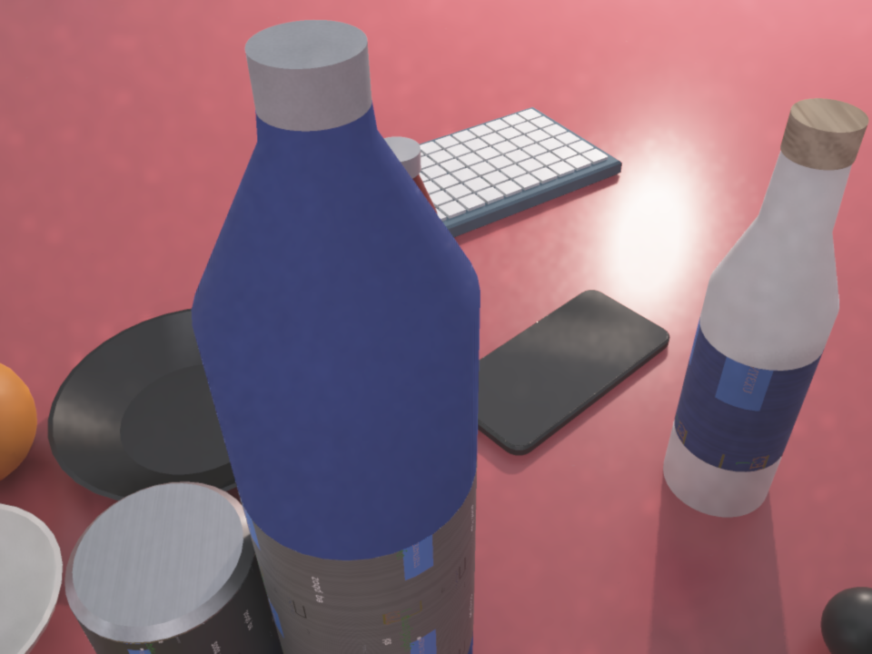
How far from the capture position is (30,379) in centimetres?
56.4

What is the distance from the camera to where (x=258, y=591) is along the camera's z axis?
34.2cm

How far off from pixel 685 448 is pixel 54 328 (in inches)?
17.44

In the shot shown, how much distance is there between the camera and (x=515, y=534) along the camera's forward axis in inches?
18.26

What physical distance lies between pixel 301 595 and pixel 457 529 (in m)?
0.060

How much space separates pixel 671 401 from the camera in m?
0.538

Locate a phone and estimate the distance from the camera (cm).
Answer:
(561, 369), 55.0 cm

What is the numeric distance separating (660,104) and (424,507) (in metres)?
0.687

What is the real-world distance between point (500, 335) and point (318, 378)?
1.229ft

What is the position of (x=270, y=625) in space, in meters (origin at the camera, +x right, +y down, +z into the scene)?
(-0.072, 0.130, 0.363)

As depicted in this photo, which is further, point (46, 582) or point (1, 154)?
point (1, 154)

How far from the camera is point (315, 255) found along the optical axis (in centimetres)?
21.5

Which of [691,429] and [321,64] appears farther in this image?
[691,429]

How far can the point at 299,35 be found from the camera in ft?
0.683

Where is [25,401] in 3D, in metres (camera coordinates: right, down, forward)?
(-0.238, 0.043, 0.484)

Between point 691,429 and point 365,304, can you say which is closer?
point 365,304

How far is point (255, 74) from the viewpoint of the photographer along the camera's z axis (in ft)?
0.657

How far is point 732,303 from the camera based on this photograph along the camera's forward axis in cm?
38.8
